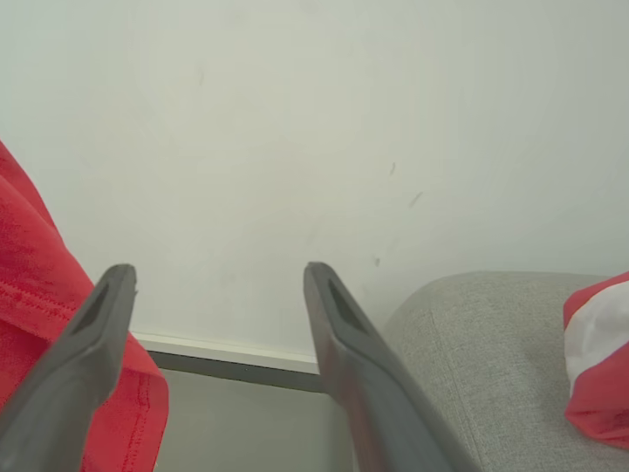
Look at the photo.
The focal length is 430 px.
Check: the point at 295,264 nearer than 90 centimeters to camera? yes
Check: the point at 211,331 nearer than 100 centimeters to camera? yes
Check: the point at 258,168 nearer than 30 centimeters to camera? no
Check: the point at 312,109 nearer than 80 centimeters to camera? yes
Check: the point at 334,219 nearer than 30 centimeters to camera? no
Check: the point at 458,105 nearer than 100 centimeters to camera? yes
